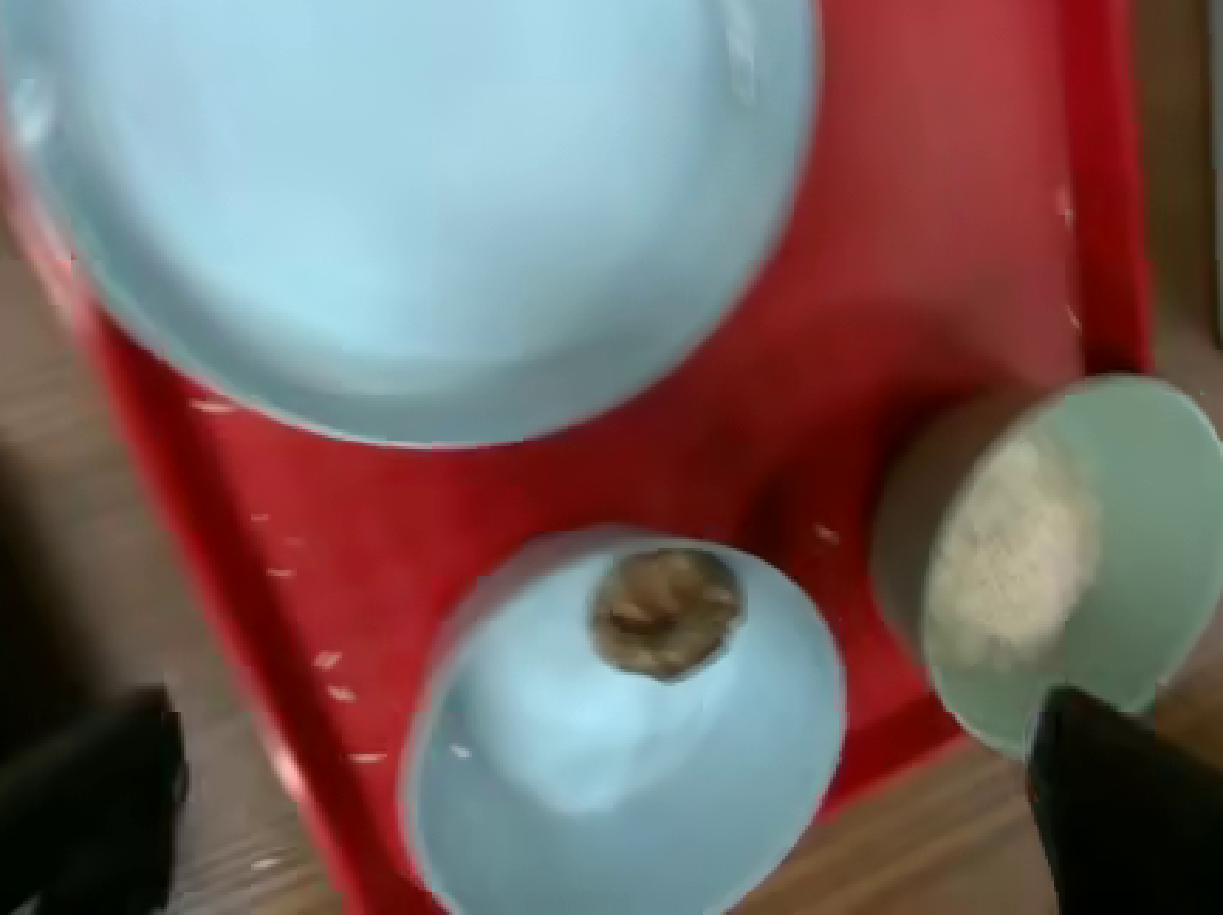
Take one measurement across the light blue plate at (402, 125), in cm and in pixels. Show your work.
Real span: about 17.7 cm
Edge pixels: (24, 172), (797, 172)
Span in pixels = 797 - 24 = 773 px
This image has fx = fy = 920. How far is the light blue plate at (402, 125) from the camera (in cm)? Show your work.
Depth = focal length * real span / span in pixels = 920 * 17.7 / 773 = 21.1 cm
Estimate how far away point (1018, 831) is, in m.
0.36
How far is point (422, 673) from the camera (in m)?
0.26
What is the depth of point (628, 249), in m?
0.25
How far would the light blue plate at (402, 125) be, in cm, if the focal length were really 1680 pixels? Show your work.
Depth = focal length * real span / span in pixels = 1680 * 17.7 / 773 = 38.5 cm
